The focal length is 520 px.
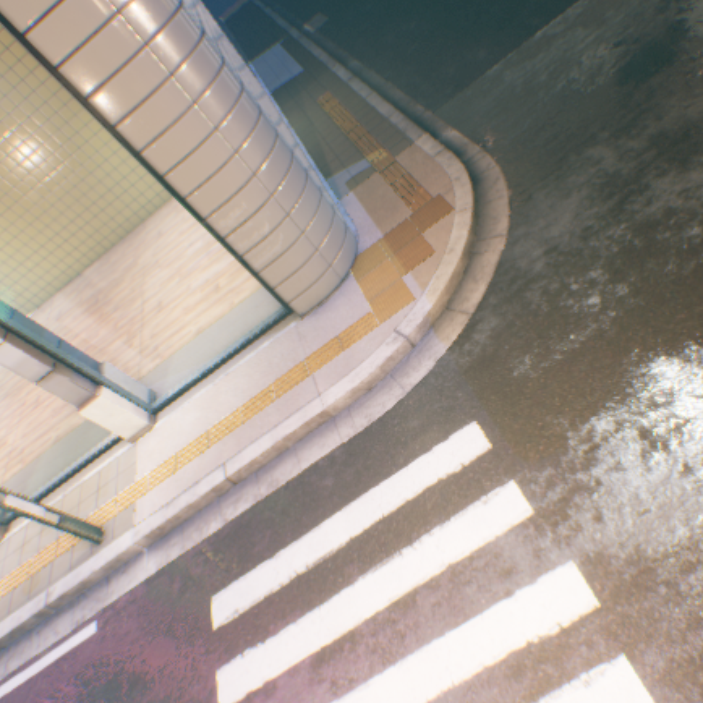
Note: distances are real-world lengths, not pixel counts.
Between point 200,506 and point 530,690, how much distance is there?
407cm

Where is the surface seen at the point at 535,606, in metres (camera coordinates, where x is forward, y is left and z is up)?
(3.40, -1.30, -1.80)

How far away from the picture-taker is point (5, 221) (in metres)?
12.5

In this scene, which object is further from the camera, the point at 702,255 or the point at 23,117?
the point at 23,117

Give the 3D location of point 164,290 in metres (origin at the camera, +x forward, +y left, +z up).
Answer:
(10.07, 3.38, 1.07)

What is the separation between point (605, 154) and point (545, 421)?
347 cm

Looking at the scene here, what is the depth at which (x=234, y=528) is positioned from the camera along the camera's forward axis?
5580 millimetres

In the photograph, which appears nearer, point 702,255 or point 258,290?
point 702,255

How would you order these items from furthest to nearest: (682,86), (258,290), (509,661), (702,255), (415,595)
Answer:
(258,290), (682,86), (702,255), (415,595), (509,661)

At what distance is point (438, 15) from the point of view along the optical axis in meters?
11.3

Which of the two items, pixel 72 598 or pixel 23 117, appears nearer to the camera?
pixel 72 598

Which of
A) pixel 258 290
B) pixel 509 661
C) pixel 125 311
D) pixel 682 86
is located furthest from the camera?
pixel 125 311

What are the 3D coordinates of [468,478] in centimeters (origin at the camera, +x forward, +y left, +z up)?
(431, -102, -110)

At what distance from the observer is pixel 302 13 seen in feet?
59.8

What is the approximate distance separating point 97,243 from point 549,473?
1246cm

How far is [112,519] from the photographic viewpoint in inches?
259

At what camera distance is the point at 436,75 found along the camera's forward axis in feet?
31.4

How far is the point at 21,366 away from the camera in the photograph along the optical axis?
6396 millimetres

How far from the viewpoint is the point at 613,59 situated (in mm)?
6830

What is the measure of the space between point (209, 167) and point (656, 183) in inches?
178

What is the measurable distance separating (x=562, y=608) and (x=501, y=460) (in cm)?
126

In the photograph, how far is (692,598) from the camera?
2.90 m

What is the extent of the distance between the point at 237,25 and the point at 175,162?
20.2 m
